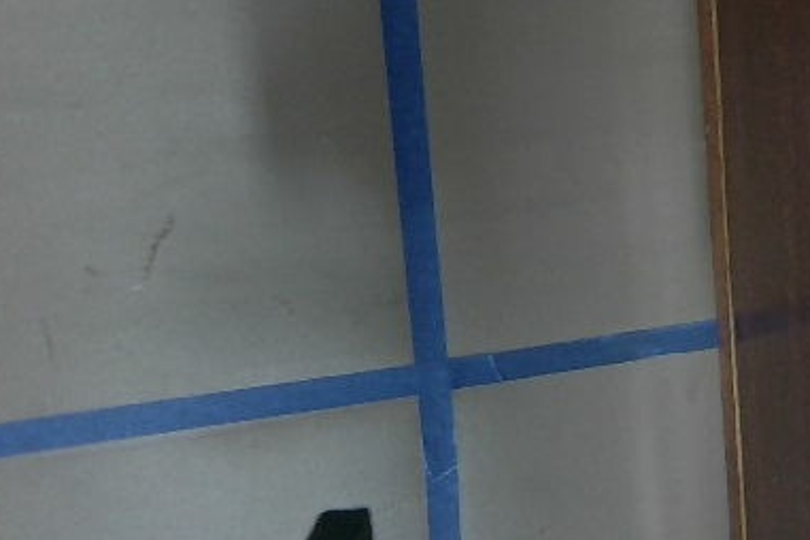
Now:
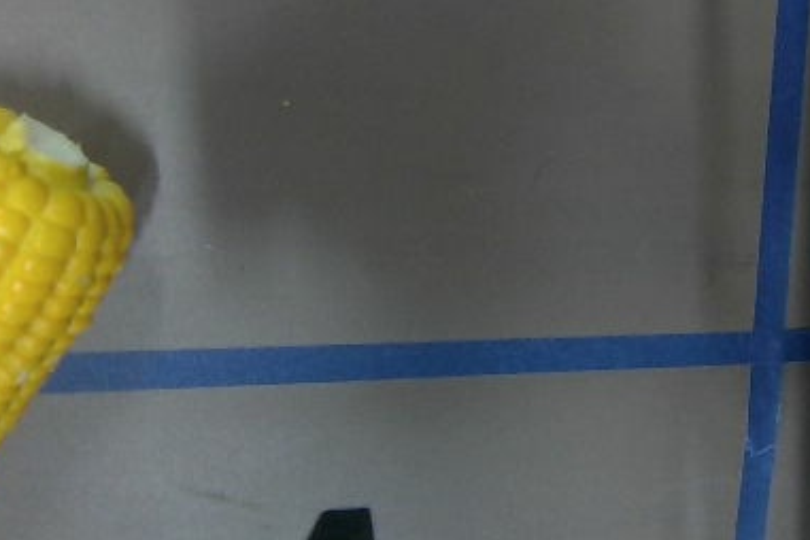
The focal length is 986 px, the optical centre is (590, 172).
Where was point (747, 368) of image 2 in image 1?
[414, 399]
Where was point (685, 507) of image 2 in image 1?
[371, 534]
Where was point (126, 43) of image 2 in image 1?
out of view
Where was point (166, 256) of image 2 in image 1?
out of view
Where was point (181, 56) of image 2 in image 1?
out of view
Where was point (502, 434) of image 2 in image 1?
[167, 488]
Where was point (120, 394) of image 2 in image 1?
out of view
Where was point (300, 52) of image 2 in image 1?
out of view
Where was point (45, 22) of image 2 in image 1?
out of view
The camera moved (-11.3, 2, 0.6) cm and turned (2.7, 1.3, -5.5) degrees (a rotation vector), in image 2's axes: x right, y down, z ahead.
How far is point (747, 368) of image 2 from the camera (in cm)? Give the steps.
In image 1: (414, 399)
Lens distortion: small
Corrected for the turn = (414, 399) rotated by (-2.7, -1.3, 5.5) degrees = (365, 430)
Parallax in x = 365 − 747 = -382 px
Pixels from centre = 365 − 590 = -225 px
Depth = (focal length × move right − pixels from centre × move ahead) / parallax = (986 × (-11.3) − (-225) × 0.6) / (-382) = (-11141.8 − (-135)) / (-382) = -11006.8 / (-382) = 28.8 cm
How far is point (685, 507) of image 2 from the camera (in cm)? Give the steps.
In image 1: (371, 534)
Lens distortion: small
Corrected for the turn = (371, 534) rotated by (-2.7, -1.3, 5.5) degrees = (306, 565)
Parallax in x = 306 − 685 = -379 px
Pixels from centre = 306 − 590 = -284 px
Depth = (focal length × move right − pixels from centre × move ahead) / parallax = (986 × (-11.3) − (-284) × 0.6) / (-379) = (-11141.8 − (-170.4)) / (-379) = -10971.4 / (-379) = 28.9 cm
